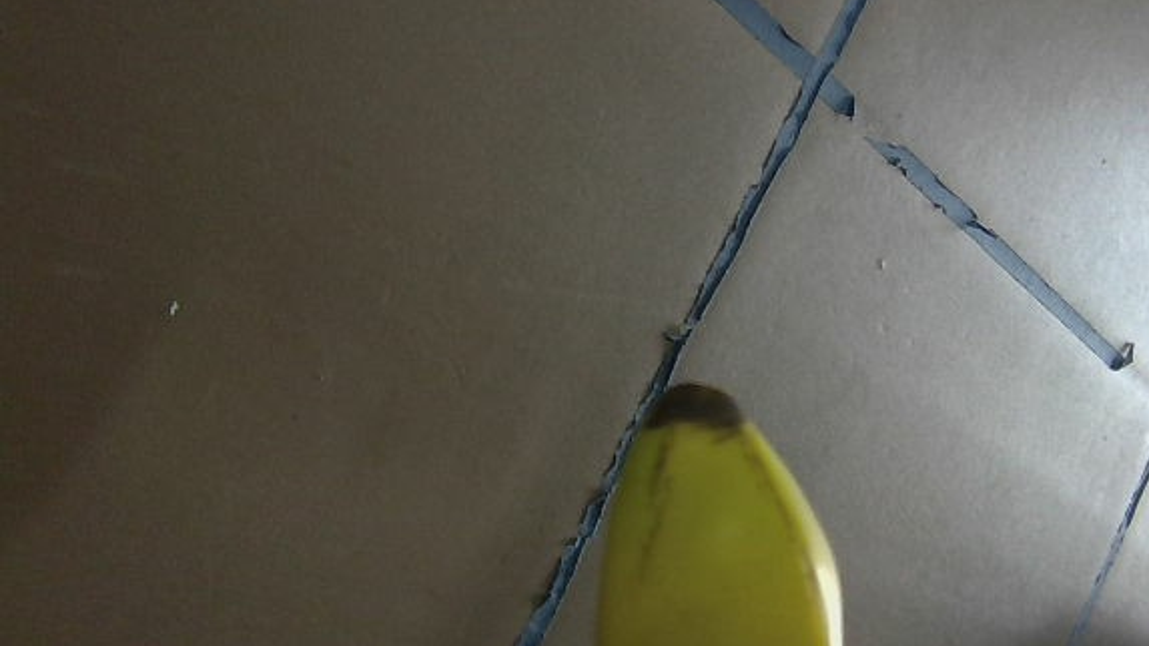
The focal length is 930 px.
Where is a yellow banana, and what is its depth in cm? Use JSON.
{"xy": [718, 610], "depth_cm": 10.9}
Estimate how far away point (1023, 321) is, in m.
0.466
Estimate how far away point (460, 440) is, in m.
0.295
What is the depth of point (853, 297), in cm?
38.9
